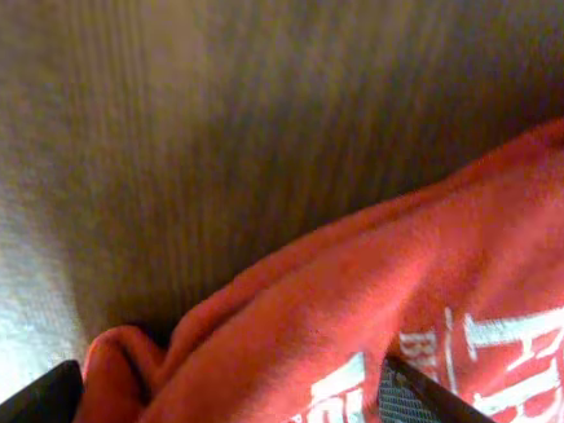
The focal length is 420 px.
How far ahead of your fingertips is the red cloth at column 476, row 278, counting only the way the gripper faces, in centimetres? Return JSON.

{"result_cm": 1.1}

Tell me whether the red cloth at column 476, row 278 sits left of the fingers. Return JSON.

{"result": false}

